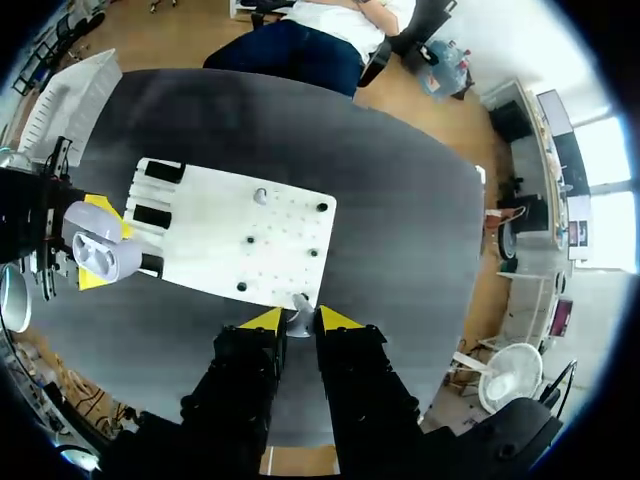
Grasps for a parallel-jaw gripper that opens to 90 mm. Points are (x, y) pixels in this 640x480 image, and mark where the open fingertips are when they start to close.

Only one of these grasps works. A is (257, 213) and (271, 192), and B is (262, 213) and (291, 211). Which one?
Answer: A

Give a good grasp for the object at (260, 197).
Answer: [[246, 200], [273, 201]]

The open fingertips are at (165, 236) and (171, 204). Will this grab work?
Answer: Yes

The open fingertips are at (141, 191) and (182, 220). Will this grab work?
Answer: No

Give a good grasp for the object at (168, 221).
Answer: [[152, 233], [158, 201]]

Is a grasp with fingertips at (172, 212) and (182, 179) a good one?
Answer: No

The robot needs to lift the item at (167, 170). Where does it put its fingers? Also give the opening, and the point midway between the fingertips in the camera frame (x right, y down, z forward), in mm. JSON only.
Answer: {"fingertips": [[164, 190], [173, 159]], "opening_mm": 44, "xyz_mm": [-186, -78, 231]}

